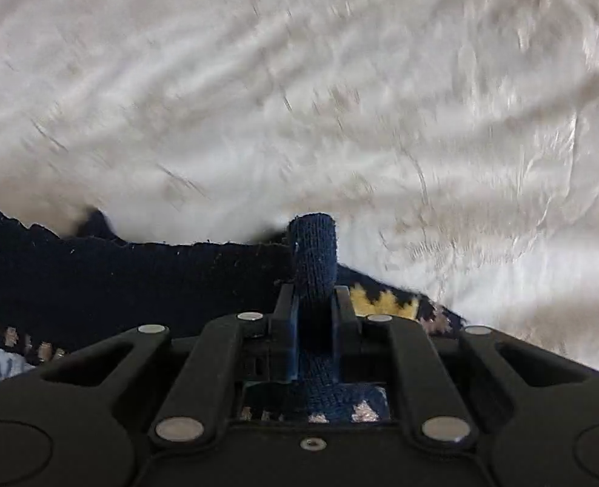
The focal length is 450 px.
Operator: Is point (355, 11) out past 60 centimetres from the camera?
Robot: No.
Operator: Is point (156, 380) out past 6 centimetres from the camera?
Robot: Yes.
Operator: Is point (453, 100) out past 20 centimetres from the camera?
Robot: Yes.
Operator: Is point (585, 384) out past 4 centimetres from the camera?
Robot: Yes.
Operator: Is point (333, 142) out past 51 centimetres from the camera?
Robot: No.
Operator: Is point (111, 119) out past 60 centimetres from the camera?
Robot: No.
